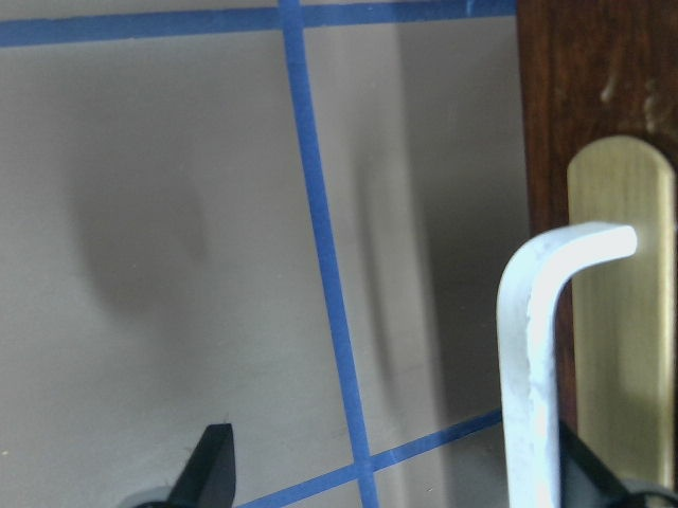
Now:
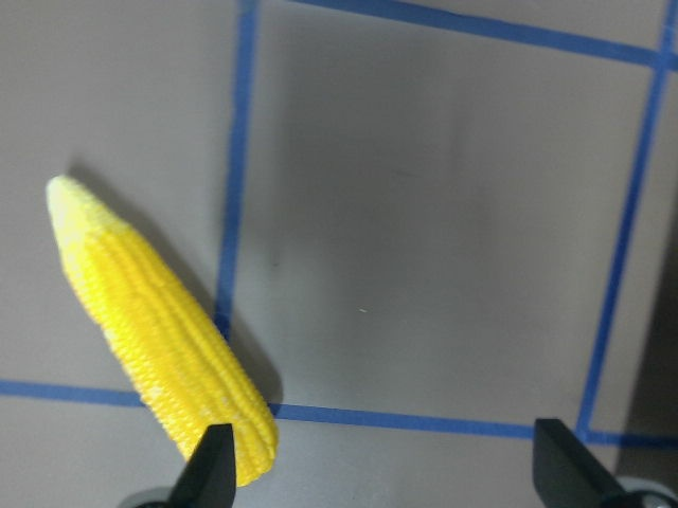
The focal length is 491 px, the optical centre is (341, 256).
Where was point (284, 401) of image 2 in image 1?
out of view
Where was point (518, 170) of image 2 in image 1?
[160, 200]
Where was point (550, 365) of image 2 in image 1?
[301, 408]
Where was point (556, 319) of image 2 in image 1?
[286, 354]
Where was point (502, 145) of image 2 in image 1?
[123, 175]
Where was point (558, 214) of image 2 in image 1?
[236, 235]
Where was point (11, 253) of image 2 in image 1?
out of view
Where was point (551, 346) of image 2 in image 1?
[293, 387]
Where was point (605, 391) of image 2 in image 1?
[378, 408]
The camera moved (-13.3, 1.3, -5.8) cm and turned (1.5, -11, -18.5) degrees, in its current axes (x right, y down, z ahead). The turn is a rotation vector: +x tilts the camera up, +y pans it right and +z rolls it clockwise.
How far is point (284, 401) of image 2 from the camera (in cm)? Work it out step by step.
Same point in image 1: out of view, so can't triangulate
Depth ≈ 30.4 cm
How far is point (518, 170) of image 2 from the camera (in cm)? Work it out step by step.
Same point in image 1: (160, 200)
Lens distortion: small
With the camera's turn undone = (160, 200) rotated by (-1.5, 11, 18.5) degrees = (283, 178)
Disparity in x = 283 - 518 = -235 px
Pixels from centre = 283 - 341 = -58 px
Depth = (focal length * move right - pixels from centre * move ahead) / disparity = (491 * (-13.3) - (-58) * (-5.8)) / (-235) = (-6530.3 - 336.4) / (-235) = -6866.7 / (-235) = 29.2 cm
